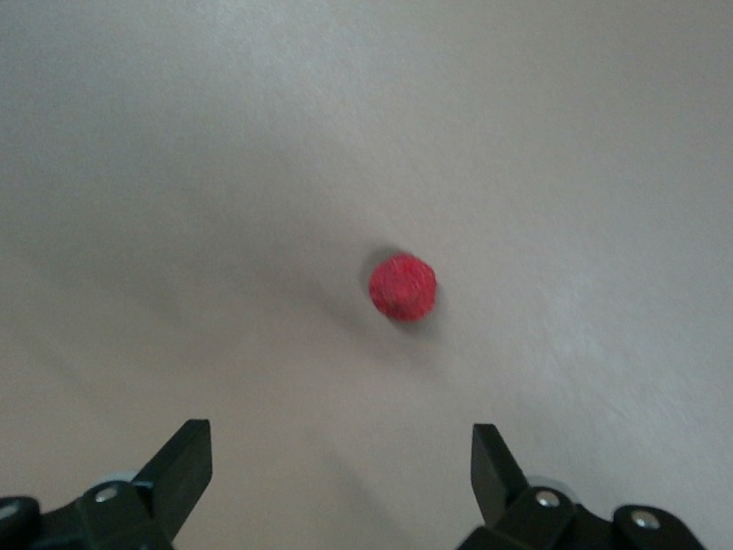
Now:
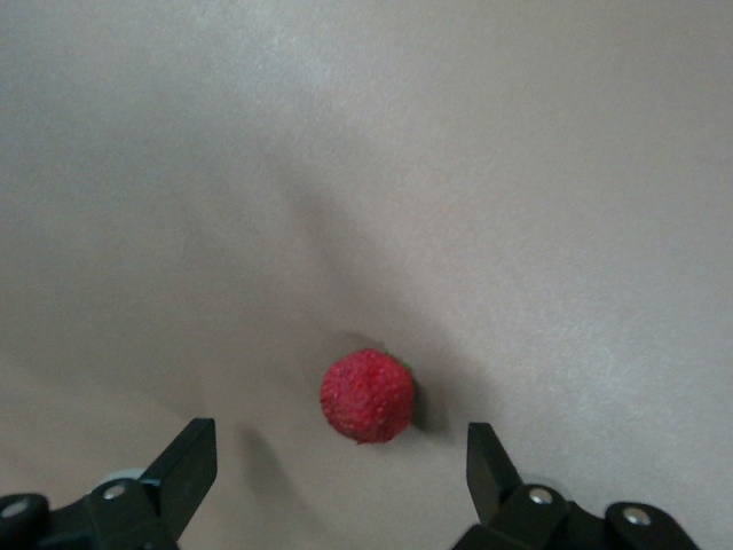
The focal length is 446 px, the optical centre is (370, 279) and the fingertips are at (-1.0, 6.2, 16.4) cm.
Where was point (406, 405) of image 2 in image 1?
[431, 291]
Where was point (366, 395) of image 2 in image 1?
[404, 279]
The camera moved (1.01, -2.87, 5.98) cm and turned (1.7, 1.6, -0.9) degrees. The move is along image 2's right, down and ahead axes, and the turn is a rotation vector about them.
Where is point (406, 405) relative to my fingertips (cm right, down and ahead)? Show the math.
Match in image 1: (431, 291)
Lens distortion: small
Without the rotation = (431, 291) rotated by (-1.7, -1.6, 0.9) degrees = (418, 305)
Disparity in y = 305 − 405 = -100 px
Pixels from centre = 305 − 279 = 26 px
Depth = (focal length × move down − pixels from centre × move ahead) / disparity = (446 × (-2.87) − 26 × 5.98) / (-100) = (-1280.02 − 155.48) / (-100) = -1435.5 / (-100) = 14.4 cm
Right of the camera = (x − centre x) × depth / focal length = (406 − 370) × 14.4 / 446 = 1.2 cm
Down from the camera = (y − centre y) × depth / focal length = (405 − 279) × 14.4 / 446 = 4.1 cm
From the fingertips = (right, down, depth) − fingertips = (1.2, 4.1, 14.4) − (-1.0, 6.2, 16.4) = (2.2, -2.1, -2.0) cm
Between the fingers? no
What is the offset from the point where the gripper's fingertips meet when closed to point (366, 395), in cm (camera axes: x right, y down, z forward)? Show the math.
Match in image 1: (404, 279)
Lens distortion: small
Without the rotation = (404, 279) rotated by (-1.7, -1.6, 0.9) degrees = (391, 293)
Disparity in y = 293 − 395 = -102 px
Pixels from centre = 293 − 279 = 14 px
Depth = (focal length × move down − pixels from centre × move ahead) / disparity = (446 × (-2.87) − 14 × 5.98) / (-102) = (-1280.02 − 83.72) / (-102) = -1363.74 / (-102) = 13.4 cm
Right of the camera = (x − centre x) × depth / focal length = (366 − 370) × 13.4 / 446 = -0.1 cm
Down from the camera = (y − centre y) × depth / focal length = (395 − 279) × 13.4 / 446 = 3.5 cm
From the fingertips = (right, down, depth) − fingertips = (-0.1, 3.5, 13.4) − (-1.0, 6.2, 16.4) = (0.9, -2.7, -3.0) cm
Between the fingers? no
